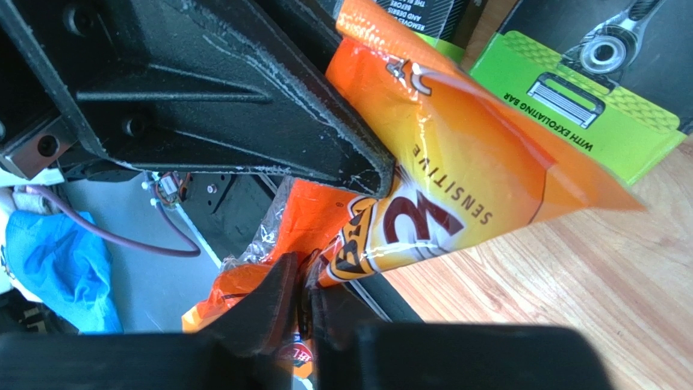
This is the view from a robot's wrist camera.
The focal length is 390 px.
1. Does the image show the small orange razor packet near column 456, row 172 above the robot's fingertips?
yes
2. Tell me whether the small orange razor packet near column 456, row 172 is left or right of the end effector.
right
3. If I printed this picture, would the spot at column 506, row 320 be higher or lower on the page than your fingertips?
lower
